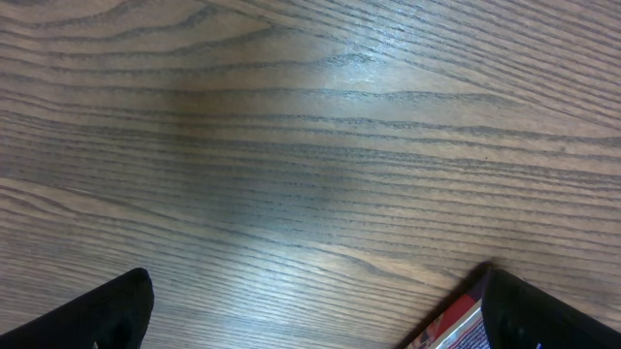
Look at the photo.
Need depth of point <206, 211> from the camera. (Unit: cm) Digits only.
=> 19.8
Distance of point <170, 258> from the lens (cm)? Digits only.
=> 20.7
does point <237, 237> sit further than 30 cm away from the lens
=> No.
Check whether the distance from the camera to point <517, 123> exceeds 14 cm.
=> Yes.
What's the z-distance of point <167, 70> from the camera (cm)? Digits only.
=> 17.0
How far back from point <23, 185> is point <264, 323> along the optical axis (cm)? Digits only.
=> 4.5
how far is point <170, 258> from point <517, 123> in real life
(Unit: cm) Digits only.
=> 23.7
